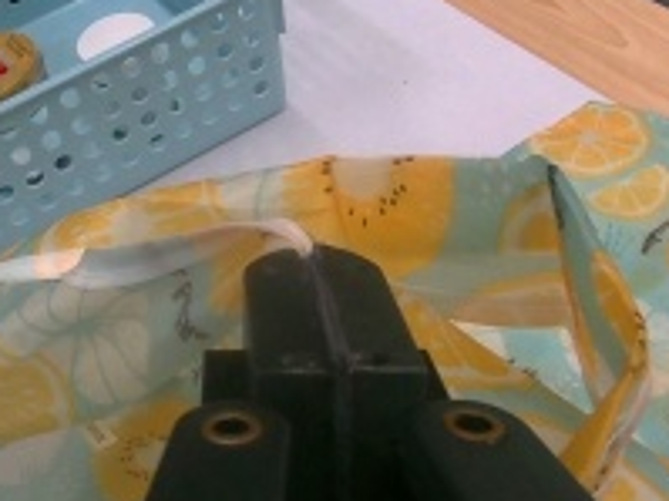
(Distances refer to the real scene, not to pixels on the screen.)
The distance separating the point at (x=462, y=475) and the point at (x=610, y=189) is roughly 28 centimetres.
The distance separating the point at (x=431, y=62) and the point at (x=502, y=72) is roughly 4 centimetres.
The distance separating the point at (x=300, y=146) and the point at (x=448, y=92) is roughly 8 centimetres.
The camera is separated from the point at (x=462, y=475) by 7 centimetres.
